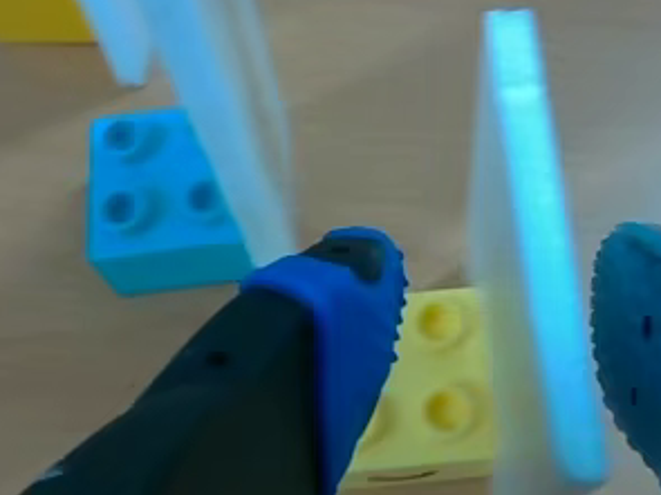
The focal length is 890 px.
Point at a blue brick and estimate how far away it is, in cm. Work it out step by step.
Location: (151, 198)
Endpoints: (153, 110), (173, 290)
Span in pixels = √((173 − 153)² + (290 − 110)²) = 181 px
Real span ≈ 3.6 cm
Depth = focal length × real span ÷ span in pixels = 890 × 3.6 ÷ 181 = 17.7 cm
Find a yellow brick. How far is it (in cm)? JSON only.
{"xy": [433, 390], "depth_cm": 15.3}
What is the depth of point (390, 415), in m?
0.15
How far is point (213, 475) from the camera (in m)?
0.09
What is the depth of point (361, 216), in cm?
18.7
